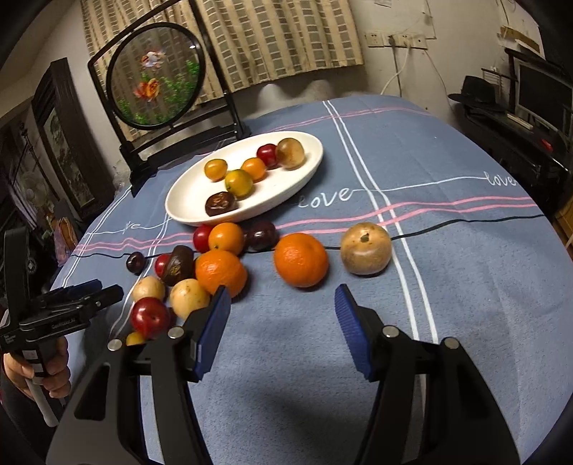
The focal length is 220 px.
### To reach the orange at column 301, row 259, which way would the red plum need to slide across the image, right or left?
right

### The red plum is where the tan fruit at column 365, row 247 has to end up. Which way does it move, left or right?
left

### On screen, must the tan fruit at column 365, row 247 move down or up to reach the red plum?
down

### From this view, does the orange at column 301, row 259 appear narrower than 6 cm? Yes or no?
yes

